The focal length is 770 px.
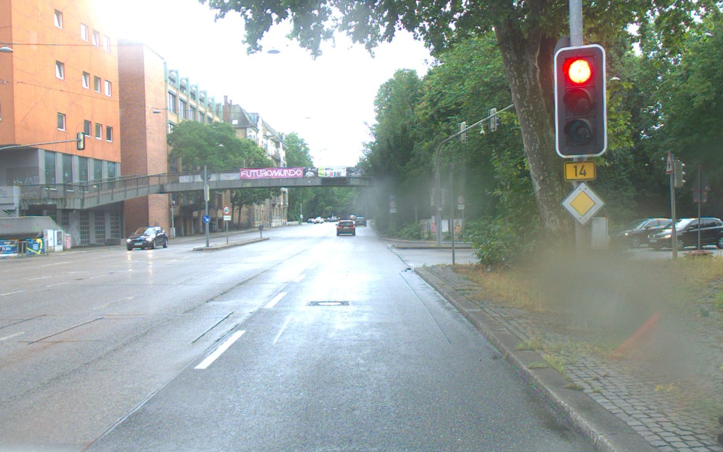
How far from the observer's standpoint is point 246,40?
1831 cm

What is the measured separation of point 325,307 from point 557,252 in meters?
10.3

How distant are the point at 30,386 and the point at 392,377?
3.42 meters

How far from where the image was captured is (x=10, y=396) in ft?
22.7

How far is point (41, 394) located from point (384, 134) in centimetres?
6498

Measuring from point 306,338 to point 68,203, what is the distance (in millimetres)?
49966

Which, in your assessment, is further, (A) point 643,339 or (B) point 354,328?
(B) point 354,328

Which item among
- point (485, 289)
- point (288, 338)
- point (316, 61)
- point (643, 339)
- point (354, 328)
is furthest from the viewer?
point (316, 61)

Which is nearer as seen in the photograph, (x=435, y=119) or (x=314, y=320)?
(x=314, y=320)

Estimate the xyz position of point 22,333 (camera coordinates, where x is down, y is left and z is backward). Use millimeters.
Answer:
(1470, 4877, -11097)

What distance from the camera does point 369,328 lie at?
11.1 meters

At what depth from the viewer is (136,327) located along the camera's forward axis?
1141 centimetres

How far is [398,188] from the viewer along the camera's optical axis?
62.8 metres

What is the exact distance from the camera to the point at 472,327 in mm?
10983

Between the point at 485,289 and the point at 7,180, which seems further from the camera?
the point at 7,180

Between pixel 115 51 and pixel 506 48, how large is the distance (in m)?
56.8

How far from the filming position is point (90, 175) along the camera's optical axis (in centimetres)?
6633

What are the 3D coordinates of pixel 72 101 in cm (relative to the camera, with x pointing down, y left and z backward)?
(-980, 2385, -6338)

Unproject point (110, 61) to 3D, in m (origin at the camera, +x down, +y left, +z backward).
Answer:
(-14.37, 23.06, -70.47)

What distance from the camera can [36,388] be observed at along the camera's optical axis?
7.10m

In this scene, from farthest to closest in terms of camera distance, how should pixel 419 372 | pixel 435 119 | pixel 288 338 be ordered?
pixel 435 119 → pixel 288 338 → pixel 419 372

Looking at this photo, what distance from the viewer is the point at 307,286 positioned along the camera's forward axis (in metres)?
18.6

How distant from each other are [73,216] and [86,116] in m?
8.63
